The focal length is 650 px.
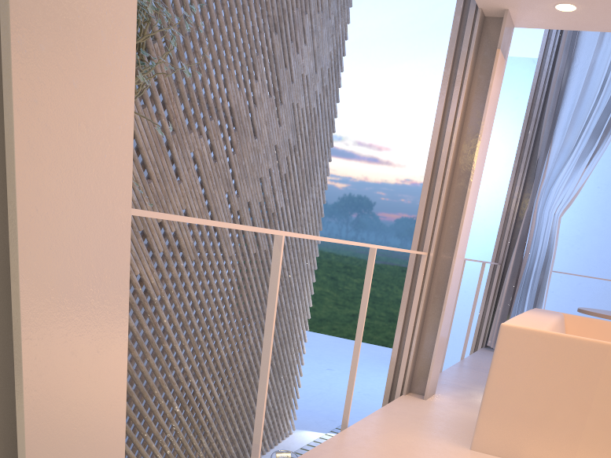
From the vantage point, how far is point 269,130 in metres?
4.92

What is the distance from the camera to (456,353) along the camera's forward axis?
1021 cm

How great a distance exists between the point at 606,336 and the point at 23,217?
7.75 feet

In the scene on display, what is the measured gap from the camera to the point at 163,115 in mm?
3586

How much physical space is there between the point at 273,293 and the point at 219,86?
304 centimetres

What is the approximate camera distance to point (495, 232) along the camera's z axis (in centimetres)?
1015

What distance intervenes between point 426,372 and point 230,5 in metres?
2.60

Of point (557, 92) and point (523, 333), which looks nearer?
point (523, 333)

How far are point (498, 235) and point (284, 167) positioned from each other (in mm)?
1829

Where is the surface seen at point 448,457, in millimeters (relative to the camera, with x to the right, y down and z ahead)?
(376, 557, 1618)

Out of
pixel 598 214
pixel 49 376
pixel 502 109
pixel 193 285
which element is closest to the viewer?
pixel 49 376

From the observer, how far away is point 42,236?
62 cm

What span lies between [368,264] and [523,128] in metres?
2.54

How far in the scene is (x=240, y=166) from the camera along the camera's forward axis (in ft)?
14.8

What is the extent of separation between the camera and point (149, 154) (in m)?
3.48

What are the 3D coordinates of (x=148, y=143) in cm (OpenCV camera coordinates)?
(-73, -35, 345)

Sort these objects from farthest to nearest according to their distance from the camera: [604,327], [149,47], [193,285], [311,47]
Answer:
[311,47] → [193,285] → [149,47] → [604,327]

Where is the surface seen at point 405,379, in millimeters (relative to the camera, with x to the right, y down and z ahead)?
(359, 505, 2329)

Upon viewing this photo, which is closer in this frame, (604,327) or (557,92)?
(604,327)

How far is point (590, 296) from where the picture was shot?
9538 mm

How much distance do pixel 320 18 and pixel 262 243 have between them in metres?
1.69

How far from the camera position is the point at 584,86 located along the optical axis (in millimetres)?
3945

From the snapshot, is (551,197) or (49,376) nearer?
(49,376)
